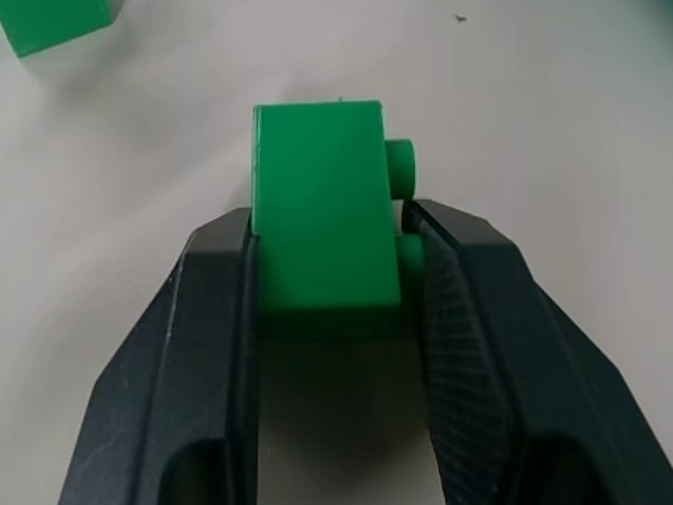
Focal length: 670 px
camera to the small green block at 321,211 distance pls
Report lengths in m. It's 0.087 m away.
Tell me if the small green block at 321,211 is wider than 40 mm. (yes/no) no
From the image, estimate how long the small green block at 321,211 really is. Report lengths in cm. Approximately 3.2 cm.
